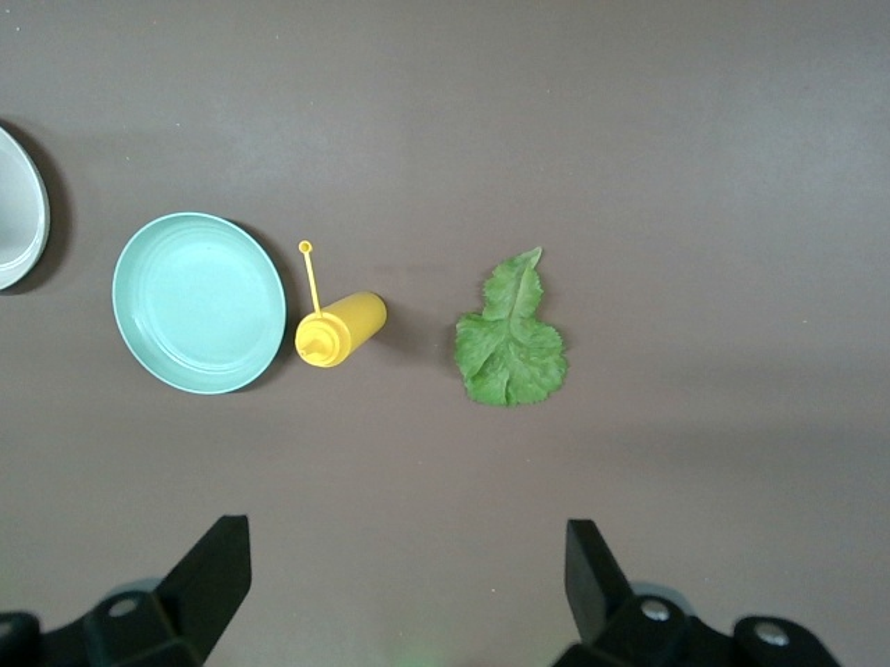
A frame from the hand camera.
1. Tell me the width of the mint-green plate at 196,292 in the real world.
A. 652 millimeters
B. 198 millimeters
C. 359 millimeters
B
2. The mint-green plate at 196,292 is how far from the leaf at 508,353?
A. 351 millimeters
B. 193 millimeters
A
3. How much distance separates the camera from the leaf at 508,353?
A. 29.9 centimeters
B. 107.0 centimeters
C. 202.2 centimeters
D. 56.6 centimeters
D
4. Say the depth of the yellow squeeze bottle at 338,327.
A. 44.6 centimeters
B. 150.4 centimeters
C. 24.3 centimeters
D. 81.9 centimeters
A
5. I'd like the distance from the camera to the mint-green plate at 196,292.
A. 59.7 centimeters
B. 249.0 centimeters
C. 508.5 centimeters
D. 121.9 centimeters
A
